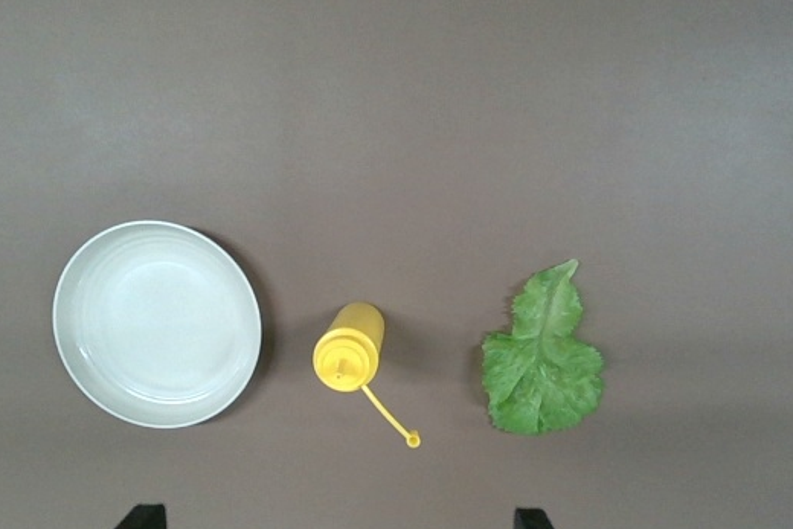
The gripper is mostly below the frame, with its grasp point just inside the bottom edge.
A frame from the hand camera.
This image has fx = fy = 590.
How far is it, along the gripper's heading, from the fingertips to the yellow squeeze bottle? About 10.0 inches along the axis.
Give the horizontal offset in the image from the fingertips to the leaf. For the leaf: 6.3 inches to the right.
how far till the fingertips are even with the leaf Around 14.8 inches to go.
